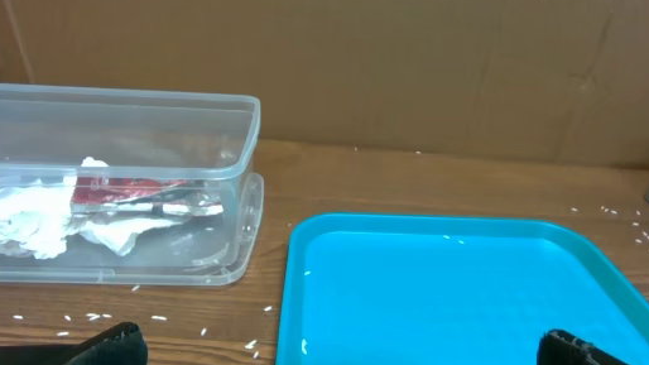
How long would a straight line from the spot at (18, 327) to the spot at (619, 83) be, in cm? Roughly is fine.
72cm
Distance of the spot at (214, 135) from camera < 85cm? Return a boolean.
True
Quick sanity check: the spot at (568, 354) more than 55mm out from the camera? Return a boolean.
True
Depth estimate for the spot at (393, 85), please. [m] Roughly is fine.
0.58m
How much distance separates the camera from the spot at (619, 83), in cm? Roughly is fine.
55cm
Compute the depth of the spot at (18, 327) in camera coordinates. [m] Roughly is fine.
0.30m
